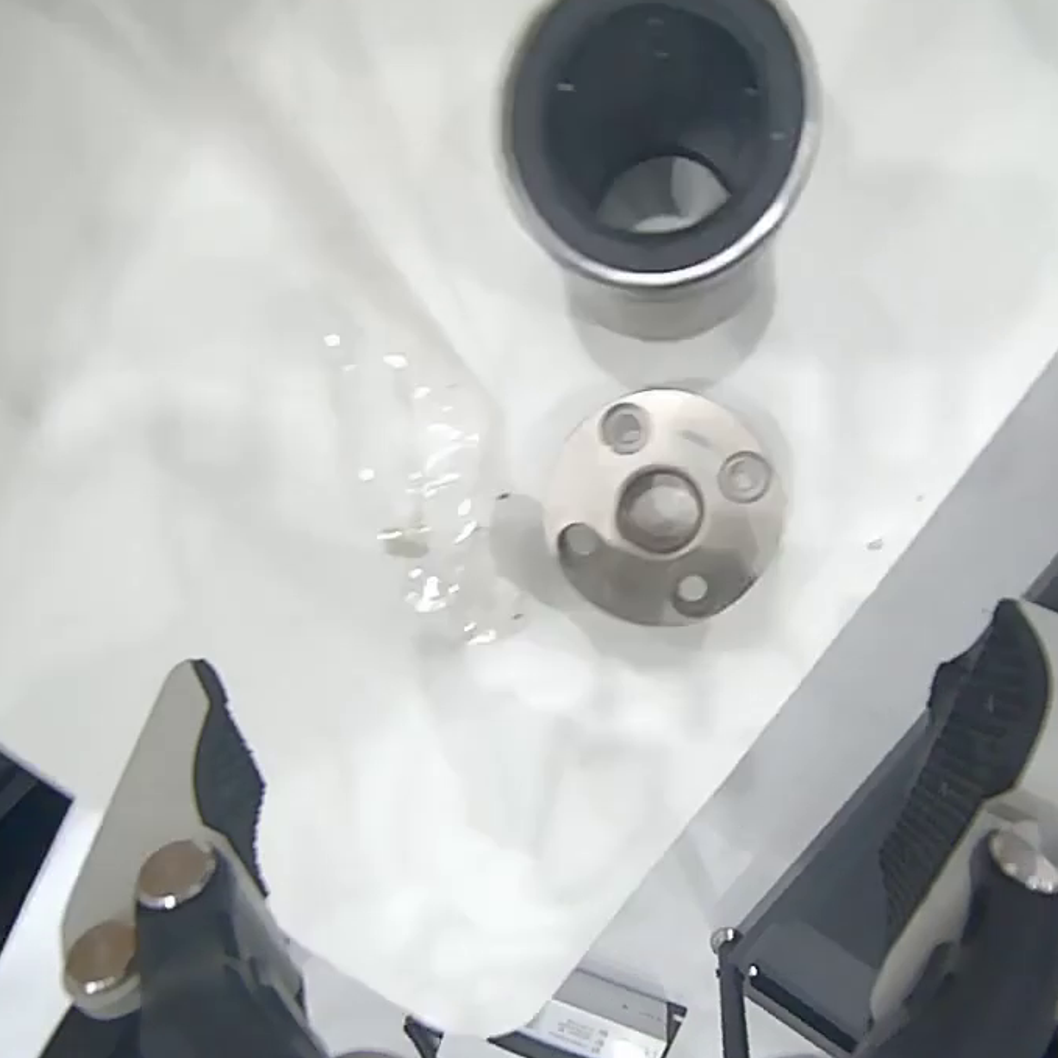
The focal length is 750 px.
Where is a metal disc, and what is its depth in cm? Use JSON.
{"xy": [661, 505], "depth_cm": 17.6}
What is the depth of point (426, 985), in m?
0.242
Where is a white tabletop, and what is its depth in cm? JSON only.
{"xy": [30, 376], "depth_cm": 20.8}
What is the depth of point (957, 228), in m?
0.170
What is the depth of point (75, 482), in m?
0.214
